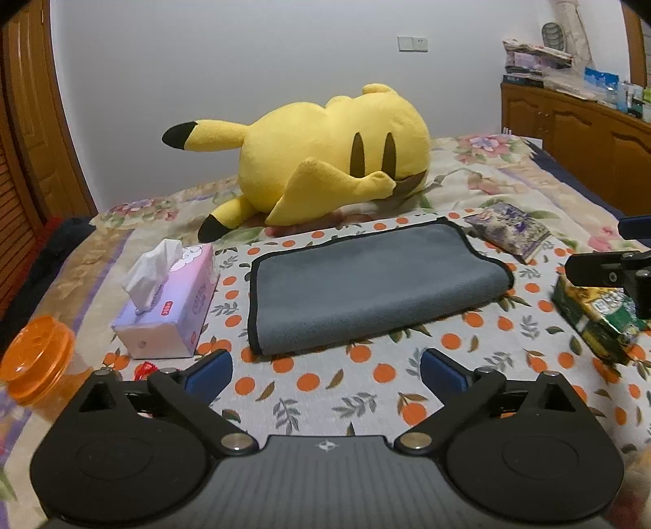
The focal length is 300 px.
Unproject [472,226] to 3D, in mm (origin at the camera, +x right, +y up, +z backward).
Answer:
(230, 88, -439)

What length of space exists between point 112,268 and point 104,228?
23.3 cm

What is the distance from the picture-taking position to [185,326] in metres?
0.289

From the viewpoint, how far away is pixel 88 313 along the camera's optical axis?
1.247 ft

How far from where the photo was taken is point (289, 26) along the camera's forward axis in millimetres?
1069

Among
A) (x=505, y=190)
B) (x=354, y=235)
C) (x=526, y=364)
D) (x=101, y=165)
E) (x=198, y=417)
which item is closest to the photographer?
(x=198, y=417)

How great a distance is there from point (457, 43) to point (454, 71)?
18.1cm

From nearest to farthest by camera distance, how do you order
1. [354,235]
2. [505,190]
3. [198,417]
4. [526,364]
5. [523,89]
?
[198,417], [526,364], [354,235], [505,190], [523,89]

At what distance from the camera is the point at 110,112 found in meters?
1.117

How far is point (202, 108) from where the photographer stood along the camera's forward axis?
1246 mm

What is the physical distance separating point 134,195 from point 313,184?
151.2cm

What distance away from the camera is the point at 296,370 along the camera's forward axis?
0.273 metres

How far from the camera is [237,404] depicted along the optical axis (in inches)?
9.73

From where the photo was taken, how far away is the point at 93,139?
1.171 metres

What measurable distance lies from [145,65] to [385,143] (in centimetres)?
143.9

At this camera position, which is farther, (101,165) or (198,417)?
(101,165)

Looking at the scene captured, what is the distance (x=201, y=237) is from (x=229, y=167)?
1.086 meters

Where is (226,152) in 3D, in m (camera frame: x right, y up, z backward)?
(-0.528, 0.669, -1.411)

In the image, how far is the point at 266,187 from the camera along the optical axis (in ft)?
1.635

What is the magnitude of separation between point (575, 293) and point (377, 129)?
41.6cm

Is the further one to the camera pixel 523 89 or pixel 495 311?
pixel 523 89

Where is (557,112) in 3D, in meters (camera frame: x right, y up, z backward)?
(1.124, 0.832, -0.989)

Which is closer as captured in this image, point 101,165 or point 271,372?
point 271,372
